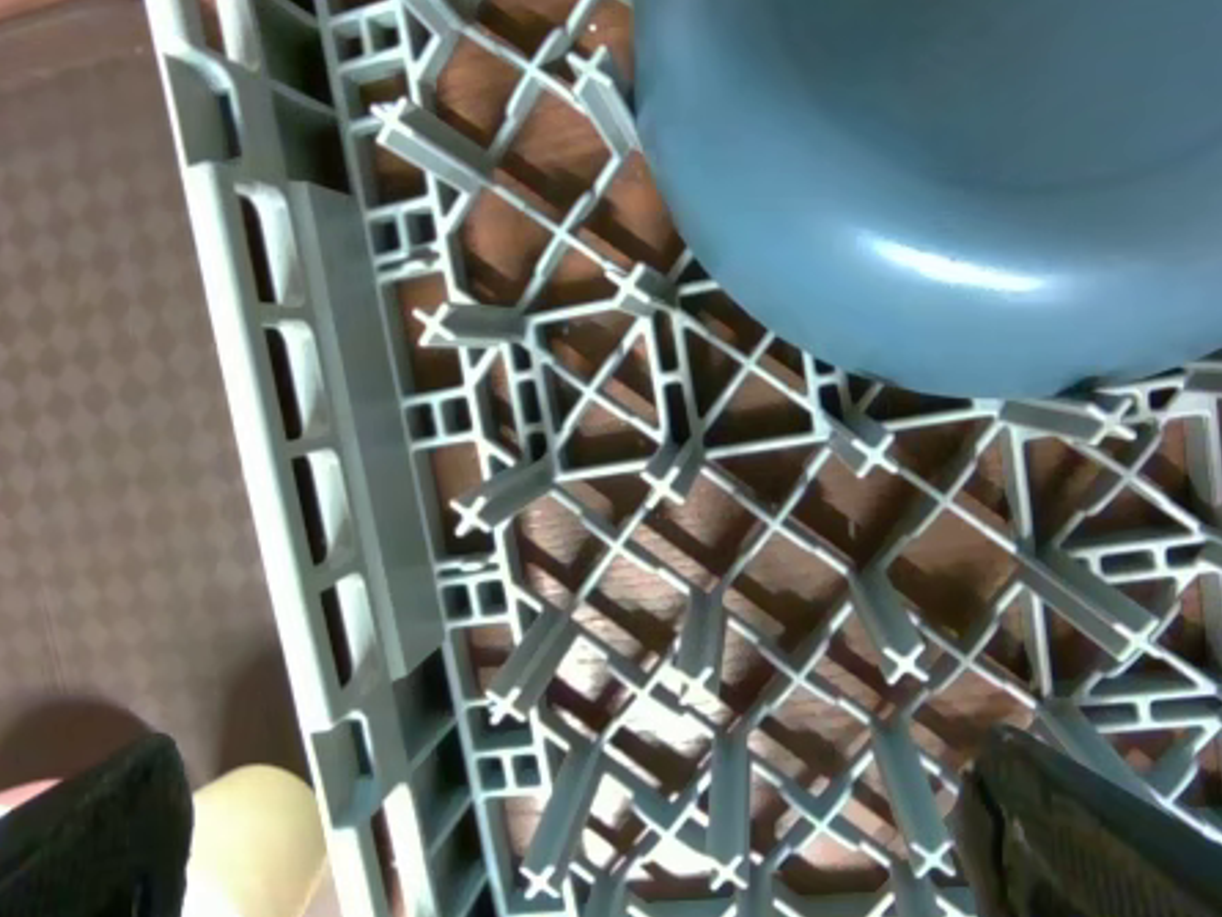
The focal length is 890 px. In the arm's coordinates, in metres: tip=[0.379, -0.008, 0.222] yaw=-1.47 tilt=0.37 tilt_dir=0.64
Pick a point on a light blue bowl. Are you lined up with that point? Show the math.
Light blue bowl: pixel (1011, 188)
Where the gripper would land: (689, 508)
Offset right in the image ~ 0.073 m
Offset up in the image ~ 0.087 m
Image right, in the arm's axes = (cos(yaw), sin(yaw)) = (cos(-1.47), sin(-1.47)) = (0.101, -0.995)
Image up, in the arm's axes = (-sin(yaw), cos(yaw)) = (0.995, 0.101)
Move = offset right * image right + offset up * image up = 0.073 * (0.101, -0.995) + 0.087 * (0.995, 0.101) = (0.094, -0.064) m
Goal = tip + move = (0.379, -0.008) + (0.094, -0.064) = (0.473, -0.072) m
Distance to move = sqrt(0.094**2 + (-0.064)**2) = 0.114 m
Lined up (within 0.02 m)? 0.114 >= 0.02, so no
